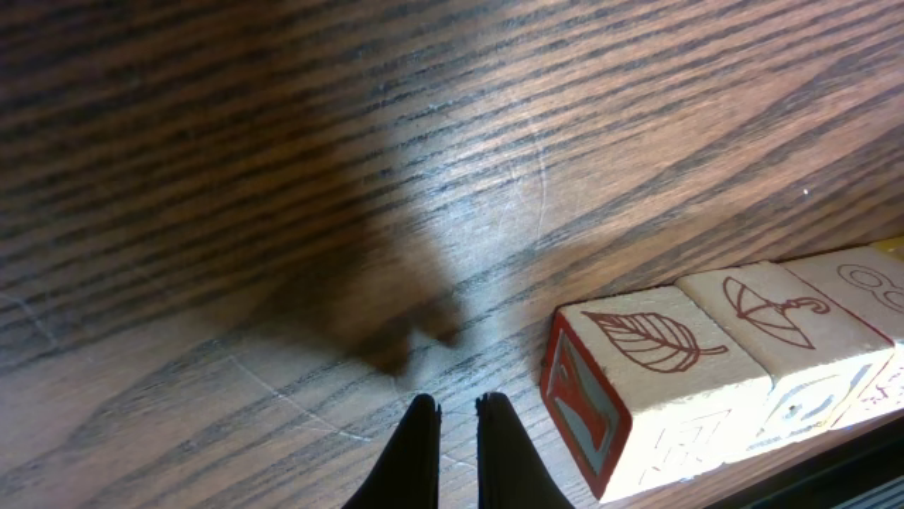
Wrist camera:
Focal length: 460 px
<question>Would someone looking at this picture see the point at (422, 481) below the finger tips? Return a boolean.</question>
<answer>True</answer>
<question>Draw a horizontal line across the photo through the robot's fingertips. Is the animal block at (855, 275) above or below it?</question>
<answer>Above</answer>
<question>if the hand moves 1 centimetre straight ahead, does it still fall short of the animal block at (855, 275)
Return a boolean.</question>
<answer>True</answer>
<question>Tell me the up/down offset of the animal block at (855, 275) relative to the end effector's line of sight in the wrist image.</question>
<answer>Up: 2.0 centimetres</answer>
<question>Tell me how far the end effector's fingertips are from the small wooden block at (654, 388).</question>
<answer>Roughly 4.1 centimetres</answer>
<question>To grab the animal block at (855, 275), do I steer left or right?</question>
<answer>Right</answer>
